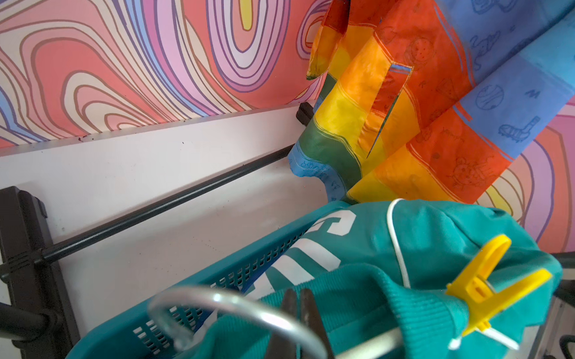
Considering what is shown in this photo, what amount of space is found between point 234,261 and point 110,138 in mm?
380

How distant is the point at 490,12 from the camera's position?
176mm

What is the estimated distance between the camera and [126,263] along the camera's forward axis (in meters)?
0.329

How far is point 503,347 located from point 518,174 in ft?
1.876

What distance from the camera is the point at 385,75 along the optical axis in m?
0.245

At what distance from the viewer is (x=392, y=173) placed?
0.879ft

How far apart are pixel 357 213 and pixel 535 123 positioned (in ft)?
0.504

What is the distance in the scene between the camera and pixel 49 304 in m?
0.266

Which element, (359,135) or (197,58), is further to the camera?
(197,58)

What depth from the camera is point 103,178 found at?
1.305 feet

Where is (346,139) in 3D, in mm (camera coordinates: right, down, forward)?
(90, -56, 331)

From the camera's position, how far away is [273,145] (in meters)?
0.546

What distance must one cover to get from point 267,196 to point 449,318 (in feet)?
1.197

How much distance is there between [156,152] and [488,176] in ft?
1.696

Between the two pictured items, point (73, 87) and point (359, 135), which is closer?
point (359, 135)

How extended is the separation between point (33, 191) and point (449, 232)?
551 mm

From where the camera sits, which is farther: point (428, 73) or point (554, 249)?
point (554, 249)

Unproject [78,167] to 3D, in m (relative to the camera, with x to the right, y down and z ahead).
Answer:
(-0.360, -0.020, 0.399)

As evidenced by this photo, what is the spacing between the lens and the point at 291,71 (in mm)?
615

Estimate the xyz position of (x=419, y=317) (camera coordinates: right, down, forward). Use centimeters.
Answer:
(6.3, 6.2, 10.4)

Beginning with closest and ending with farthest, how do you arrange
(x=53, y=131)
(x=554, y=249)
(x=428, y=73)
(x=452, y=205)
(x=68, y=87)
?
(x=452, y=205) → (x=428, y=73) → (x=68, y=87) → (x=53, y=131) → (x=554, y=249)

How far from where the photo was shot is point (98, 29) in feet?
1.202

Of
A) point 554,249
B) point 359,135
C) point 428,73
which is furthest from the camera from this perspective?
point 554,249
